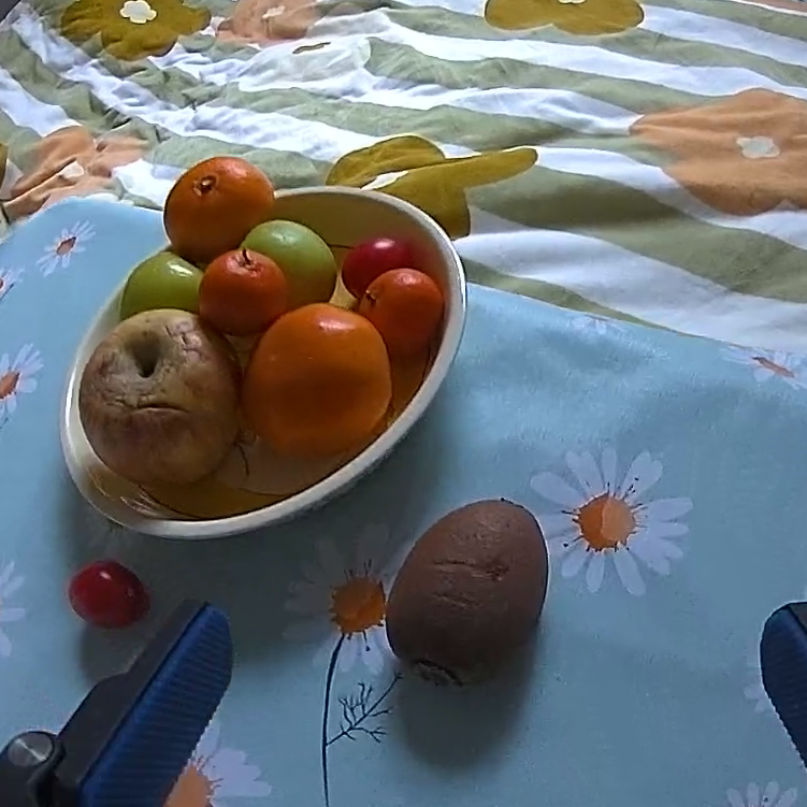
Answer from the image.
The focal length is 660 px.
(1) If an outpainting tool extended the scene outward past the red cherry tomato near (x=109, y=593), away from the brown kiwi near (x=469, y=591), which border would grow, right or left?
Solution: Left
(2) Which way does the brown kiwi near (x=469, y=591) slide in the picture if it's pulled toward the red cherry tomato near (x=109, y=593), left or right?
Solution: Left
